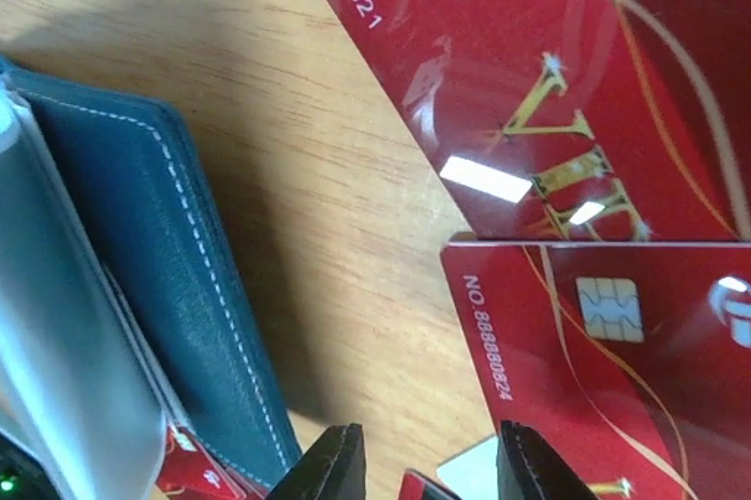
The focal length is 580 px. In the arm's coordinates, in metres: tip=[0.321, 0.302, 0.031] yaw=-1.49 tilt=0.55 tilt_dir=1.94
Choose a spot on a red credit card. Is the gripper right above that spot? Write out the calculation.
Red credit card: at (671, 365)
Spot straight below the gripper: (482, 381)
Offset right in the picture ≈ 0.030 m
Offset up in the picture ≈ 0.020 m
Picture right, in the arm's axes = (cos(yaw), sin(yaw)) = (cos(-1.49), sin(-1.49)) = (0.081, -0.997)
Picture up, in the arm's axes = (-sin(yaw), cos(yaw)) = (0.997, 0.081)
Move = offset right * picture right + offset up * picture up = 0.030 * (0.081, -0.997) + 0.020 * (0.997, 0.081) = (0.022, -0.028) m
New position = tip + move = (0.321, 0.302) + (0.022, -0.028) = (0.343, 0.274) m
Length of the move = sqrt(0.022^2 + (-0.028)^2) = 0.036 m
Lined up (within 0.02 m)? 0.036 >= 0.02, so no
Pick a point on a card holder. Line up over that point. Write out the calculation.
Card holder: at (123, 151)
Spot straight below the gripper: (482, 381)
Offset right in the picture ≈ -0.059 m
Offset up in the picture ≈ 0.042 m
Picture right, in the arm's axes = (cos(yaw), sin(yaw)) = (cos(-1.49), sin(-1.49)) = (0.081, -0.997)
Picture up, in the arm's axes = (-sin(yaw), cos(yaw)) = (0.997, 0.081)
Move = offset right * picture right + offset up * picture up = -0.059 * (0.081, -0.997) + 0.042 * (0.997, 0.081) = (0.037, 0.062) m
New position = tip + move = (0.321, 0.302) + (0.037, 0.062) = (0.358, 0.364) m
Length of the move = sqrt(0.037^2 + 0.062^2) = 0.072 m
Lined up already (within 0.02 m)? 0.072 >= 0.02, so no
